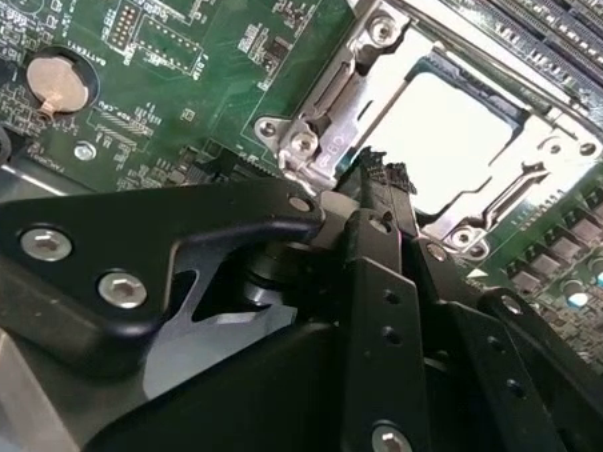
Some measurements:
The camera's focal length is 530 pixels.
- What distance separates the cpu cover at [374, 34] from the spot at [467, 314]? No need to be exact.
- 9 cm.
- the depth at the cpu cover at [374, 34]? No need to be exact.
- 15 cm.
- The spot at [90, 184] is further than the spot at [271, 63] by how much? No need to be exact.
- 4 cm.
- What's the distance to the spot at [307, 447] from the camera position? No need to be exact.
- 7 cm.
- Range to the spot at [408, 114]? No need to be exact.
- 17 cm.
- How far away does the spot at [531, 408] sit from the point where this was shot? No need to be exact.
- 8 cm.
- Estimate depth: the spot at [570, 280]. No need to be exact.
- 21 cm.
